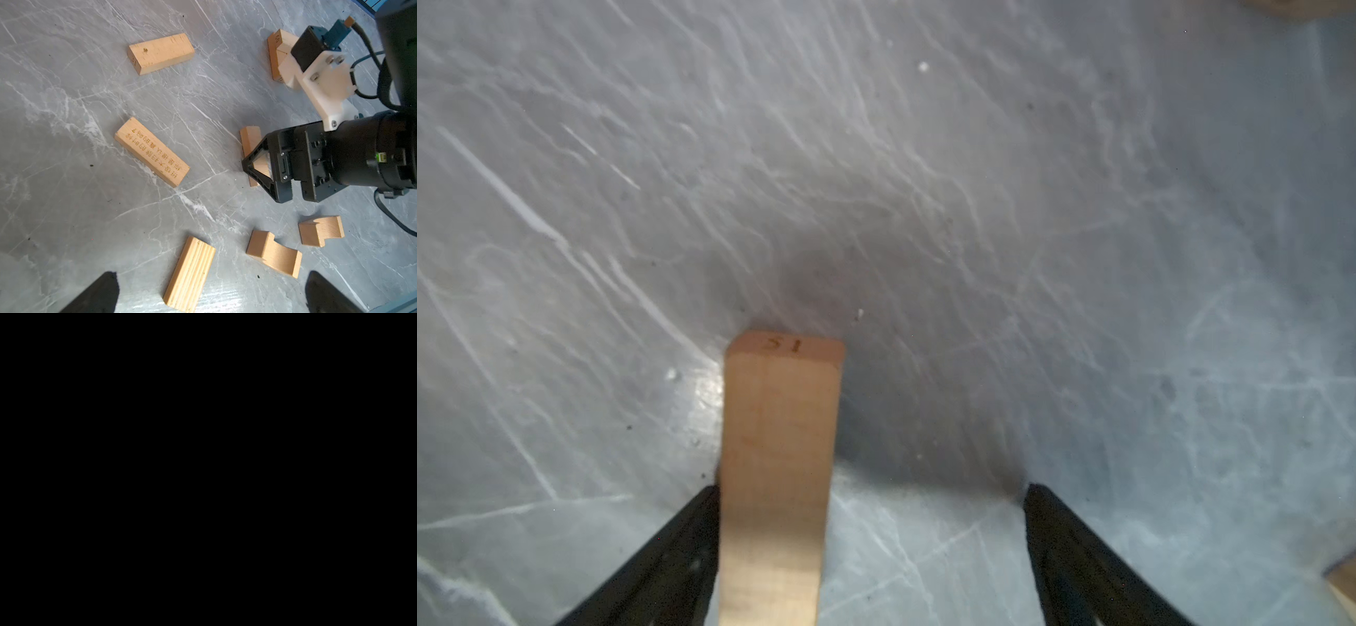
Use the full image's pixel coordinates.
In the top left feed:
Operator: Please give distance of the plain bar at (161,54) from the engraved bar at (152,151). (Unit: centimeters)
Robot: 10.7 cm.
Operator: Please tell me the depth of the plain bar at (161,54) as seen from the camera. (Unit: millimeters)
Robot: 220 mm.
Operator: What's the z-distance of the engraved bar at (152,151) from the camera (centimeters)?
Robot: 19.5 cm.
